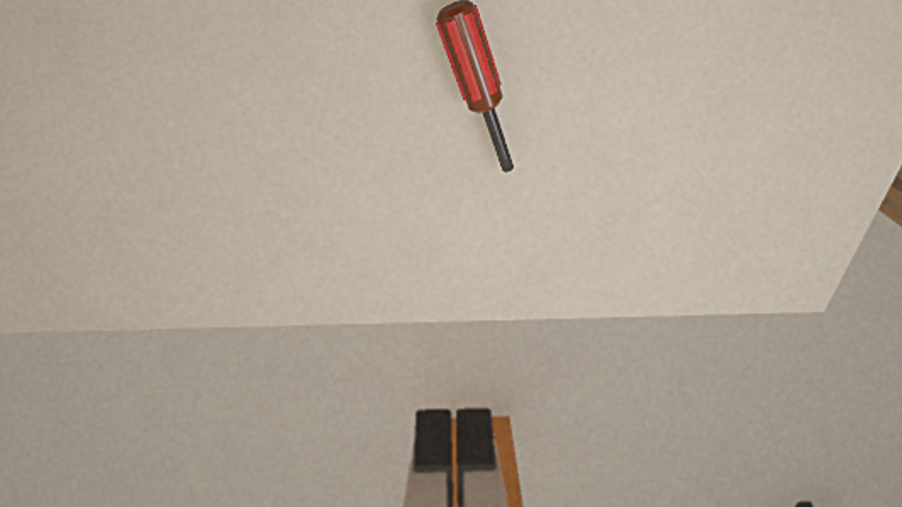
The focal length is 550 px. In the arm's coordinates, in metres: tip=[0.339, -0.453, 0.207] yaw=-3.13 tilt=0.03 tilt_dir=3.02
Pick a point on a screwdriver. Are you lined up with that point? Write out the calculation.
Screwdriver: at (473, 68)
Spot straight below the gripper: (435, 64)
Error right in the image ≈ 0.023 m
Error up in the image ≈ 0.004 m
Image right, in the arm's axes = (cos(yaw), sin(yaw)) = (cos(-3.13), sin(-3.13)) = (-1.000, -0.012)
Image up, in the arm's axes = (-sin(yaw), cos(yaw)) = (0.012, -1.000)
Move = error right * image right + error up * image up = 0.023 * (-1.000, -0.012) + 0.004 * (0.012, -1.000) = (-0.023, -0.004) m
Target = tip + move = (0.339, -0.453) + (-0.023, -0.004) = (0.316, -0.457) m
Distance to move = sqrt((-0.023)^2 + (-0.004)^2) = 0.023 m
Lined up (within 0.02 m)? 0.023 >= 0.02, so no
